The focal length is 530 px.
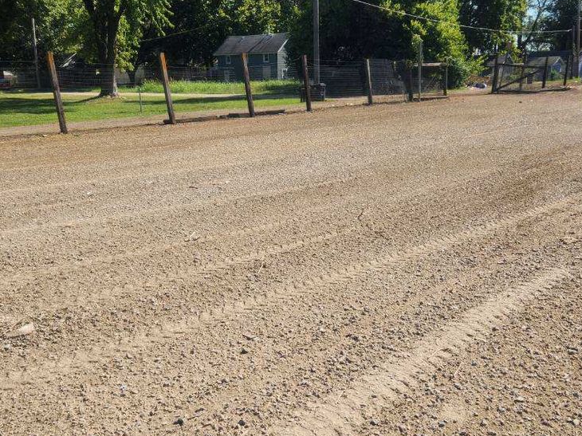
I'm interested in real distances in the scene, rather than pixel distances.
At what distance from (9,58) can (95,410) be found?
62.1 meters

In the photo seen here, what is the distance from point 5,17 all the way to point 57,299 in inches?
1152

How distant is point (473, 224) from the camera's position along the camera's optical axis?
5065 millimetres

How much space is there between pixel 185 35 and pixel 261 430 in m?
57.5

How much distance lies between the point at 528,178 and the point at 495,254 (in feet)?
10.4

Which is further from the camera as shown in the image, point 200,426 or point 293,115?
point 293,115

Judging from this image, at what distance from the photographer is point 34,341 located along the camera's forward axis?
3.06 metres

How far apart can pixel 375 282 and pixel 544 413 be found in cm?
160

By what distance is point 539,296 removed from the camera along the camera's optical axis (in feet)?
11.4

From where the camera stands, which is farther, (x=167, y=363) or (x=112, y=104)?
(x=112, y=104)

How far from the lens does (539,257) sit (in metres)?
4.18

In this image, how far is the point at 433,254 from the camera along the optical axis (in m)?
4.28

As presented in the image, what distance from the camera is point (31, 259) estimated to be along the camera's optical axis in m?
4.39

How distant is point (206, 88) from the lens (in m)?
37.7

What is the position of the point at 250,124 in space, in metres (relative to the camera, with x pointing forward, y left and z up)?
(14.90, 1.11, 2.60)

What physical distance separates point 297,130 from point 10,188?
7.33 metres

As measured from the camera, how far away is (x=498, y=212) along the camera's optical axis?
214 inches

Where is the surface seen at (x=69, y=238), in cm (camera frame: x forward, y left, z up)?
(490, 201, -19)

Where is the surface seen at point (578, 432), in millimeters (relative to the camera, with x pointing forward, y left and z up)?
(2187, -1231, -918)

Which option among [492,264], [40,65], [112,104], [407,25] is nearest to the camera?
[492,264]

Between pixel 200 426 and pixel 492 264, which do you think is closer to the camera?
pixel 200 426

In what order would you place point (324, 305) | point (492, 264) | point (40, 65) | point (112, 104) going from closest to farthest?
point (324, 305)
point (492, 264)
point (112, 104)
point (40, 65)

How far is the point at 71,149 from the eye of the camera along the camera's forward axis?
1070cm
